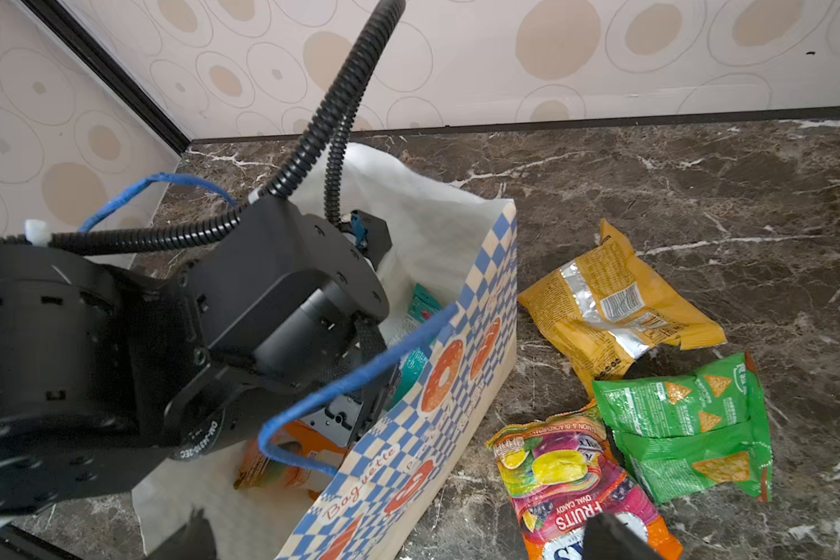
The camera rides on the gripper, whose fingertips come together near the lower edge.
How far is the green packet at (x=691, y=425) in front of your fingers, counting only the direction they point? 7.9 inches.
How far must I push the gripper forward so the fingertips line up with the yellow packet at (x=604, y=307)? 12.1 inches.
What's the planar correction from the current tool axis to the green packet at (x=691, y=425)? Right 10.4 inches, down 5.8 inches.
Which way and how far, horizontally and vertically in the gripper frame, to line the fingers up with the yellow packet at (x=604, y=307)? Right 8.7 inches, down 3.4 inches.
